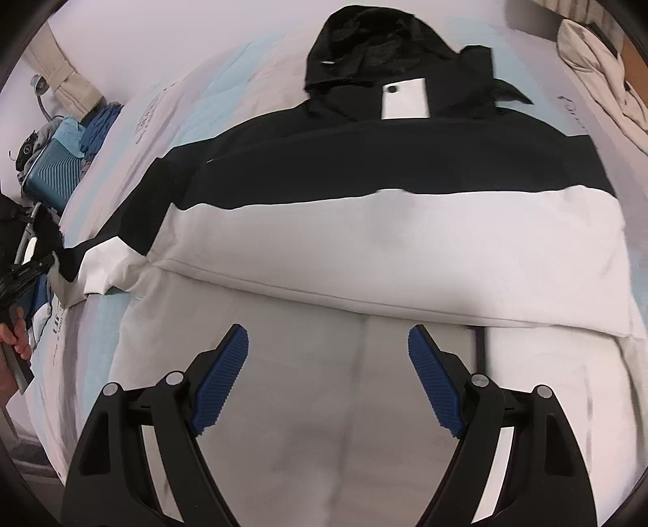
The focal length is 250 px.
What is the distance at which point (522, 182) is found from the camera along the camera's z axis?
0.580ft

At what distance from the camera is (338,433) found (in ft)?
0.502

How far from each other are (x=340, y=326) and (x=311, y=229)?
8.2 centimetres

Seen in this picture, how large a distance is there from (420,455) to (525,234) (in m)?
0.191

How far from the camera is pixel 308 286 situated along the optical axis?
7.23 inches

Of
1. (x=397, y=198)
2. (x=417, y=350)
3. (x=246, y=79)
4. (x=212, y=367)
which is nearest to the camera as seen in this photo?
(x=212, y=367)

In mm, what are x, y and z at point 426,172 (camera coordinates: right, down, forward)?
(87, -81, 199)

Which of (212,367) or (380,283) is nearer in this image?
(212,367)

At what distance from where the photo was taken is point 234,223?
0.228 meters

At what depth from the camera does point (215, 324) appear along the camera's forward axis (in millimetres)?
195

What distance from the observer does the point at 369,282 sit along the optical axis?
0.173 meters

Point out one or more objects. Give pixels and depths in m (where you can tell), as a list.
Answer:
- striped bed [195, 101]: 0.453 m
- black-and-white jacket [405, 243]: 0.178 m
- crumpled cream garment [600, 61]

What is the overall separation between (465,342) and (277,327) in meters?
0.139

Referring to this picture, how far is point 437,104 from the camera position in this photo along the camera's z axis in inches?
8.88

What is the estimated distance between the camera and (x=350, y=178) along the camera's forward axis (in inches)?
8.63

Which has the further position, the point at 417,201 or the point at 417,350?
the point at 417,201

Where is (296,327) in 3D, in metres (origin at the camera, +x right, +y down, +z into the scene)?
(-0.024, 0.049, 0.186)
